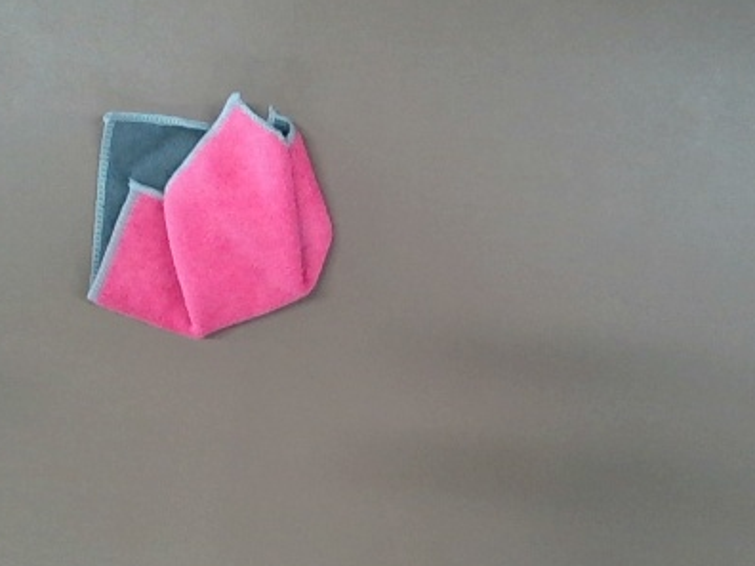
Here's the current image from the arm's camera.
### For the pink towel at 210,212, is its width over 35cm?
No

